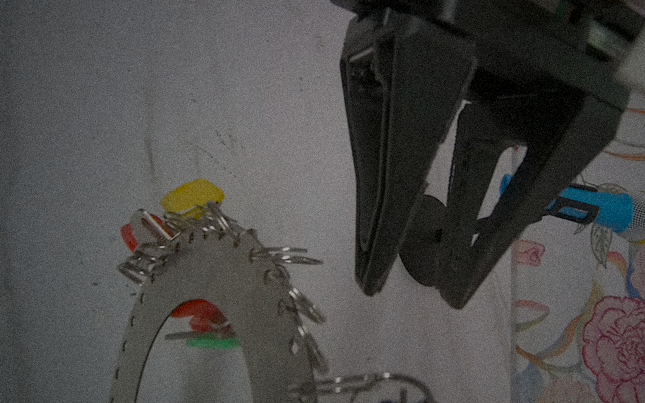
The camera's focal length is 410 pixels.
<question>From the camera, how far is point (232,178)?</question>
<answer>approx. 39.6 centimeters</answer>
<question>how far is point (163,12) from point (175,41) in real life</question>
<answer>approx. 2.7 centimeters</answer>
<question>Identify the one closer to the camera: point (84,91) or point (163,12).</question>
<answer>point (84,91)</answer>
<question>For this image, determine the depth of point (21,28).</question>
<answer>approx. 33.4 centimeters</answer>
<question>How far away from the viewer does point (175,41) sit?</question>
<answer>approx. 39.8 centimeters</answer>
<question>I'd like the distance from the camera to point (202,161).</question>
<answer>approx. 38.4 centimeters</answer>
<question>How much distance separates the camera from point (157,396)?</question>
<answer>approx. 32.1 centimeters</answer>
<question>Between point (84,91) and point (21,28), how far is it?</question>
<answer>approx. 5.2 centimeters</answer>
